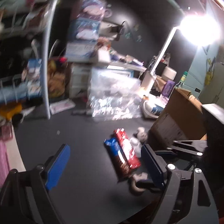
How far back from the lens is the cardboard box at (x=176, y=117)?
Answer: 26.1 centimetres
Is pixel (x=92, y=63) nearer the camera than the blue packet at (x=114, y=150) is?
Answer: no
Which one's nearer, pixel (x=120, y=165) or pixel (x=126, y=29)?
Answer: pixel (x=120, y=165)
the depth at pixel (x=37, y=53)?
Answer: 23.5 centimetres
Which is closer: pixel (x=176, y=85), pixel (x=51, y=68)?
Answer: pixel (x=51, y=68)
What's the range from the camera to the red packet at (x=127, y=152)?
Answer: 24.9 centimetres
